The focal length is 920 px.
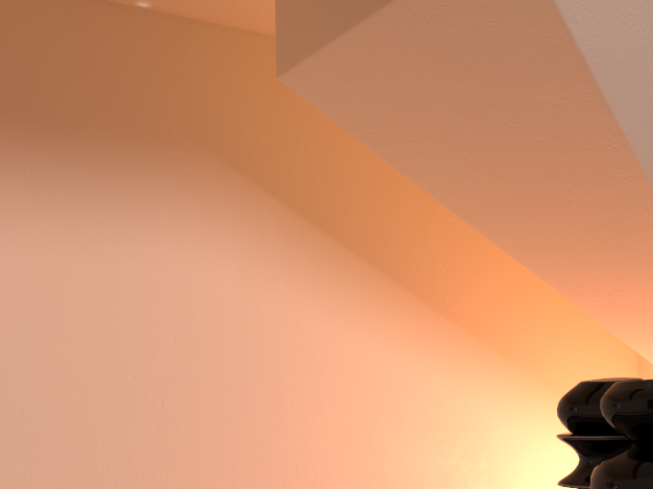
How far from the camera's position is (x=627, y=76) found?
1.64 metres

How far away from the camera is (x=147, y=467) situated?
233 cm

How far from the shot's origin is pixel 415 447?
2724mm

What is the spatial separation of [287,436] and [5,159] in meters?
1.01

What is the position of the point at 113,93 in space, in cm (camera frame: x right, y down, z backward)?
(-55, -39, -247)

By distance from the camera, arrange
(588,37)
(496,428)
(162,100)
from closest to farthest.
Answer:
(588,37) < (162,100) < (496,428)

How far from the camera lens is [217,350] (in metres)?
2.47

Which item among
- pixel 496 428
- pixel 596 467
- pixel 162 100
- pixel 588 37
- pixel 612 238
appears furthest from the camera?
pixel 496 428

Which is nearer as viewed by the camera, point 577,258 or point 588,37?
point 588,37

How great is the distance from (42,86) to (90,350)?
0.67 metres

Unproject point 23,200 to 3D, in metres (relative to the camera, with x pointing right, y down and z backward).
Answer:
(-0.73, -0.11, -2.29)

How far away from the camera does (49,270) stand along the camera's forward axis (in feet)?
7.52

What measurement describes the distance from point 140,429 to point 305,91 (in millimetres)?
941

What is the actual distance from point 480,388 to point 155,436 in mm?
1052

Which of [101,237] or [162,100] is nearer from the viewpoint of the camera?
[101,237]

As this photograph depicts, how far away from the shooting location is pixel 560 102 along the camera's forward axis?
5.60 feet

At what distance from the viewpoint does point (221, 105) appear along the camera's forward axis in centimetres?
262

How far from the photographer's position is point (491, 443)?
287cm

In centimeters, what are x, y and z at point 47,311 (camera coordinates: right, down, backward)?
(-67, 16, -227)

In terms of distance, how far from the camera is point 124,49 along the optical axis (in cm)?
251

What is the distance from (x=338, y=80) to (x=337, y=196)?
2.62 ft

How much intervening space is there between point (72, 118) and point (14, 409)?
0.73 metres

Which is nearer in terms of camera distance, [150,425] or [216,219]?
[150,425]
